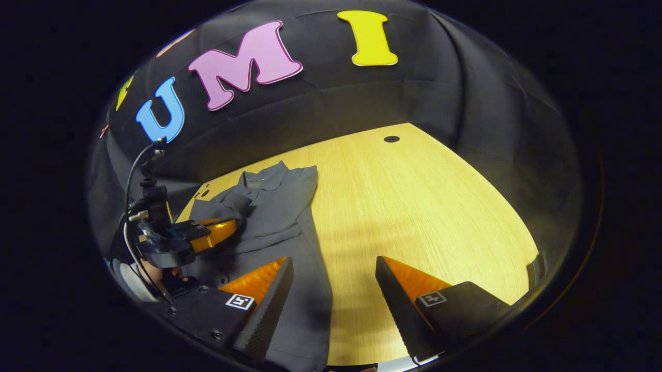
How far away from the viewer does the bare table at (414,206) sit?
The bare table at (414,206) sits about 27.5 cm away.
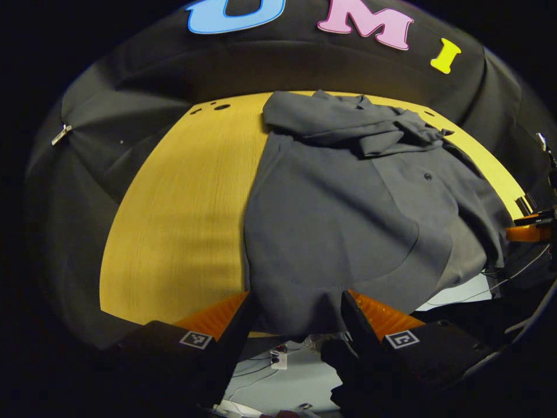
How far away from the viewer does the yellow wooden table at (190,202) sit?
The yellow wooden table at (190,202) sits about 24.4 cm away.
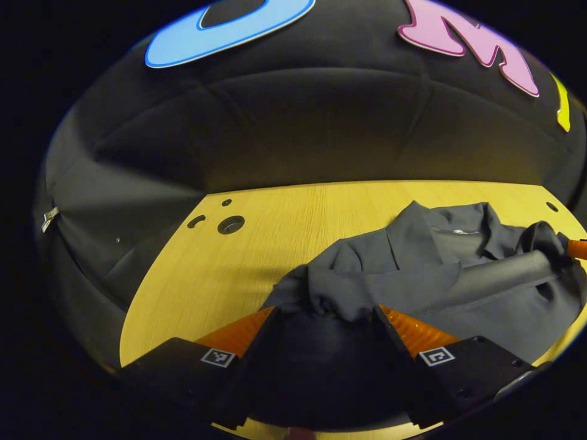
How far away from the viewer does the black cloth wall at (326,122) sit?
The black cloth wall at (326,122) sits about 28.4 cm away.
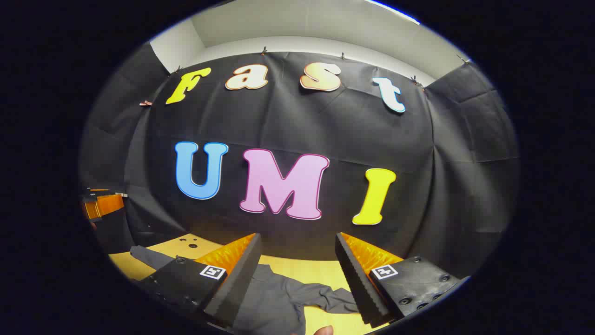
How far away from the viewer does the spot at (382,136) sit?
The spot at (382,136) sits about 61.8 cm away.
